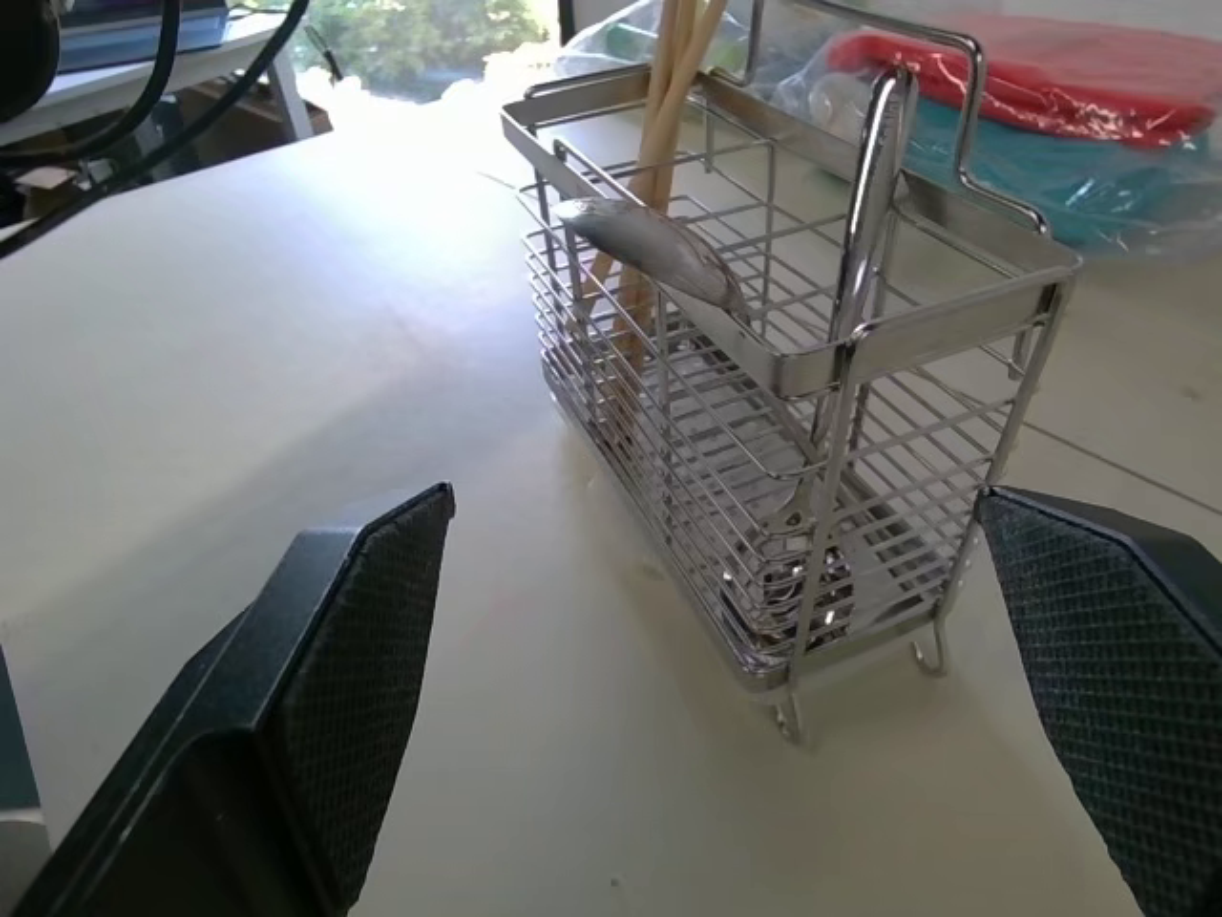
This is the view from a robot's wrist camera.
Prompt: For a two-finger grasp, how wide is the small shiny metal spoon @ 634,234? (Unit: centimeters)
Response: 1.4

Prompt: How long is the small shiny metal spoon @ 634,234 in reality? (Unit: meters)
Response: 0.046

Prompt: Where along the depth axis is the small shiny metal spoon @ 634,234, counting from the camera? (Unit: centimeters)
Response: 17.6

